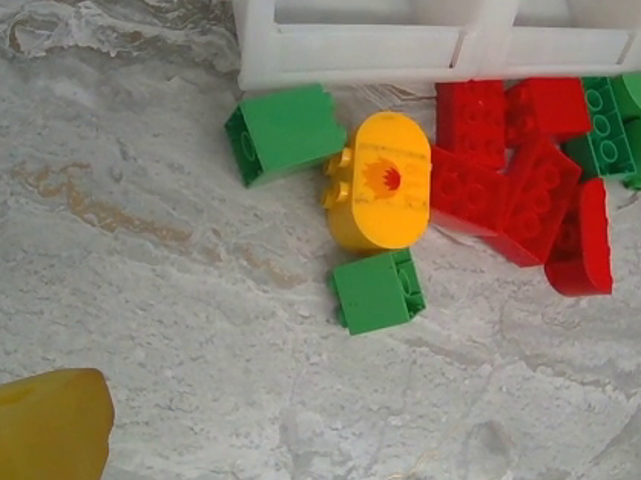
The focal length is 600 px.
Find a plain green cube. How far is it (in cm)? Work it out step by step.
Location: (284, 128)
Edges: (232, 148), (334, 114)
Apparent size = sqrt((334 - 232)^2 + (148 - 114)^2) = 108 px
Actual size: about 4.8 cm
Distance from the camera = focal length * actual size / apparent size = 600 * 4.8 / 108 = 26.7 cm
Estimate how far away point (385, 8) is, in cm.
32.7
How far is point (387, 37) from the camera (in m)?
0.27
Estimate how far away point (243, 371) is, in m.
0.25
